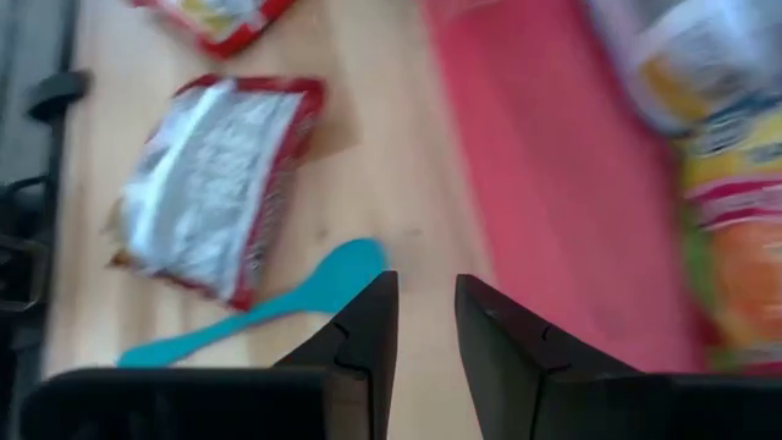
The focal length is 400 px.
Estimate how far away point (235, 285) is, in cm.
21.2
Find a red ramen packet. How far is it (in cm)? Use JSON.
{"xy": [199, 209], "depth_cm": 21.3}
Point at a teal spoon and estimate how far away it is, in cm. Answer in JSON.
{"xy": [351, 267], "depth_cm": 21.4}
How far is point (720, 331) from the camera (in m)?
0.16
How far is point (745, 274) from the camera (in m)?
0.15
